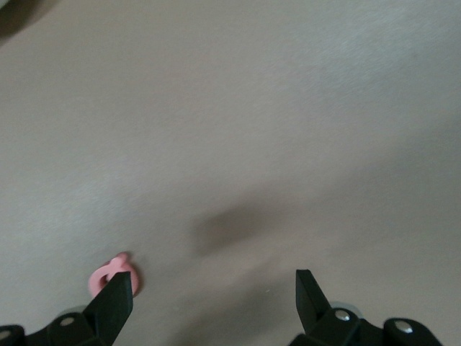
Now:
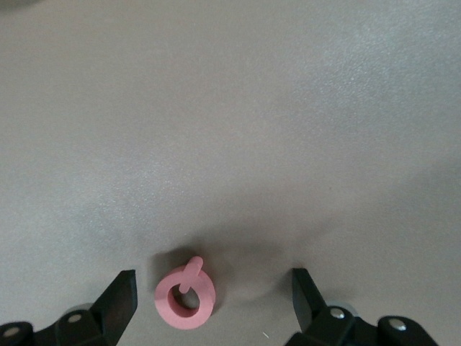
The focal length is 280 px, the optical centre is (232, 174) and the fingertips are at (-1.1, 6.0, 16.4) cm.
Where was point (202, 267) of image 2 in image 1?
[126, 260]
